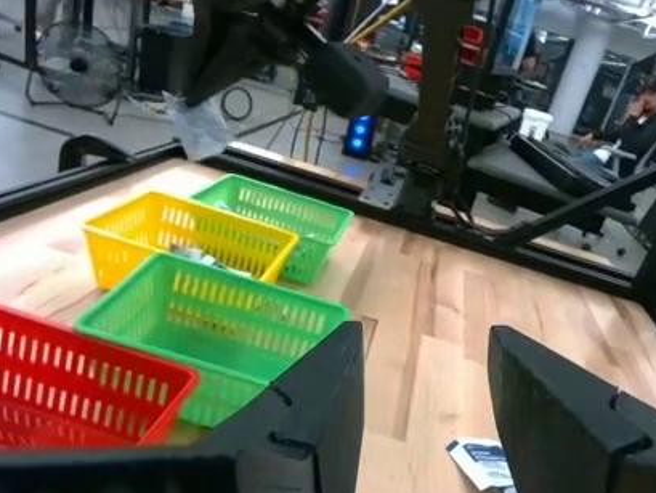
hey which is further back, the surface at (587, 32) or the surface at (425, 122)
The surface at (587, 32)
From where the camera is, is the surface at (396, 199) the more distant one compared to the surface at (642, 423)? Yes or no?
Yes
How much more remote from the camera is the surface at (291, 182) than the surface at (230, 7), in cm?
Approx. 52 cm
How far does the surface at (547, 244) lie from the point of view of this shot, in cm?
Approx. 80 cm
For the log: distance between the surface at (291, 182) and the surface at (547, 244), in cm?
Approx. 42 cm
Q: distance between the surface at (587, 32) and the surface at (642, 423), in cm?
Approx. 411 cm
